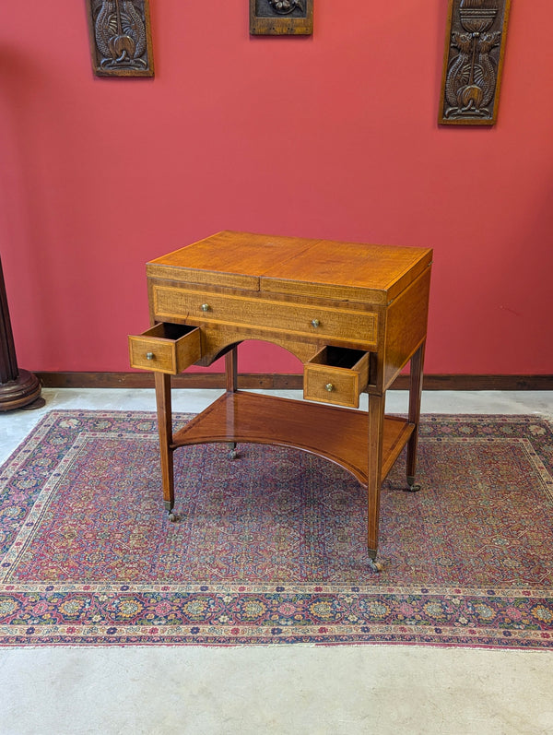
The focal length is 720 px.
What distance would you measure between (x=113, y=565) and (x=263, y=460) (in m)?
0.84

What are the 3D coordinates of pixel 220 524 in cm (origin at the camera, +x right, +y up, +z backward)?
(-20, -55, -253)

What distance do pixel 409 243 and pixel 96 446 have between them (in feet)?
5.62

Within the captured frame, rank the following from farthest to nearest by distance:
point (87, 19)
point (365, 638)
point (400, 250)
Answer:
point (87, 19) > point (400, 250) > point (365, 638)

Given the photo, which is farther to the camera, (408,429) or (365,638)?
(408,429)

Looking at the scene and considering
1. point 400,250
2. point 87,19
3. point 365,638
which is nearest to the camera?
point 365,638

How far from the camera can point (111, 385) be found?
3660 mm

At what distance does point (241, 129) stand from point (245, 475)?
157 centimetres

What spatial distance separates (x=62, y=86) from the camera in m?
3.23

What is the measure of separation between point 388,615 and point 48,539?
117 centimetres

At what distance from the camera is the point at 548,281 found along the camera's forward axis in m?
3.46

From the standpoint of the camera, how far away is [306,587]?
2.20 metres

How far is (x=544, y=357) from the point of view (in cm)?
358

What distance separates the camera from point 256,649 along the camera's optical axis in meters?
1.97

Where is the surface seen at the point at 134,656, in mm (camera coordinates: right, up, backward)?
(-387, -784, -1948)

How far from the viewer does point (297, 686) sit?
1.85 metres

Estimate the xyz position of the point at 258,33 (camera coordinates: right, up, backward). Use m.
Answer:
(-0.08, 1.44, -3.10)

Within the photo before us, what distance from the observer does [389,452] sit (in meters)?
2.46

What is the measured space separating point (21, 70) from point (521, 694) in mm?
3118

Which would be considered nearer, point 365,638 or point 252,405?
point 365,638

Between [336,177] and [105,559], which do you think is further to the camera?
[336,177]

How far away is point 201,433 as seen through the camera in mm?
2584

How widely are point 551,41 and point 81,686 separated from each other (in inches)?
120
